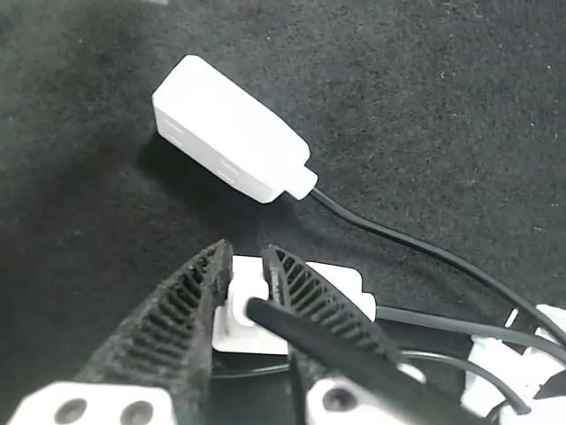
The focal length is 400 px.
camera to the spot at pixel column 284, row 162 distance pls 11.6 centimetres.
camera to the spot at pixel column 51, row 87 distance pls 13.3 centimetres.
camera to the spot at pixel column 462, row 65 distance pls 16.4 centimetres.
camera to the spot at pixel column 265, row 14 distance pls 15.1 centimetres.
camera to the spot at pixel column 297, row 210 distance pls 14.4 centimetres.
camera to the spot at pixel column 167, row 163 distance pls 13.7 centimetres.
